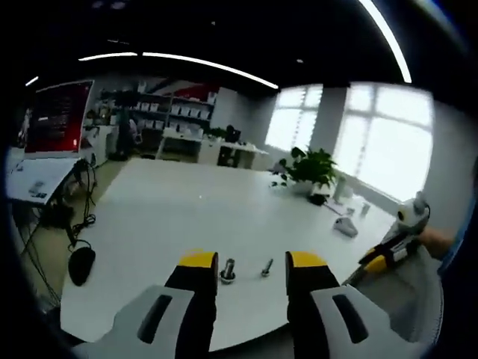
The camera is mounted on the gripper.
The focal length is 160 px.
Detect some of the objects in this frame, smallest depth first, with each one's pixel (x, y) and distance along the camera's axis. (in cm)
metal bolt: [228, 273], 31.2 cm
small metal screw: [227, 275], 31.4 cm
white desk: [152, 214], 47.2 cm
green potted plant: [308, 169], 103.7 cm
green potted plant: [218, 132], 370.2 cm
white desk: [257, 159], 401.5 cm

